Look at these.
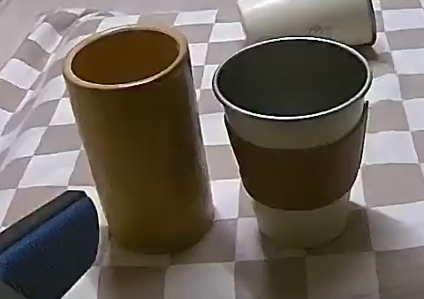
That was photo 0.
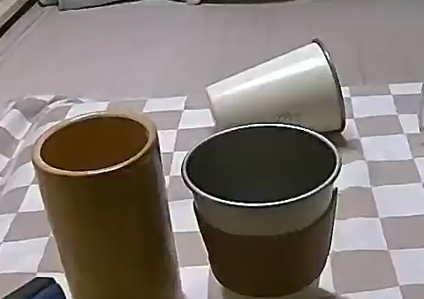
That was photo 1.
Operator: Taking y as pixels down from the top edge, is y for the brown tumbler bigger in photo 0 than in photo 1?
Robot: no
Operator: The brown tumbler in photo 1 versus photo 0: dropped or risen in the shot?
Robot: dropped
